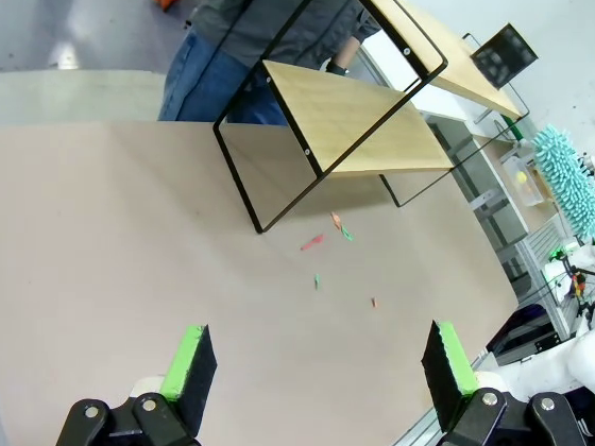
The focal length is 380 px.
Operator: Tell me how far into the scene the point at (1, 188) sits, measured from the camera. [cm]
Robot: About 38.8 centimetres
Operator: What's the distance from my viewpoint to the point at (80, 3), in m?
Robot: About 1.813 metres
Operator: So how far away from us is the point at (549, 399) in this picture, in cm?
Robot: About 8.2 centimetres
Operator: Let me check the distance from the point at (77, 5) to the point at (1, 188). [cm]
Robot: About 211.9 centimetres
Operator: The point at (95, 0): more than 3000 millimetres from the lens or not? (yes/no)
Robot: No
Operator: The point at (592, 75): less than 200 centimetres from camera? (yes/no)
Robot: No
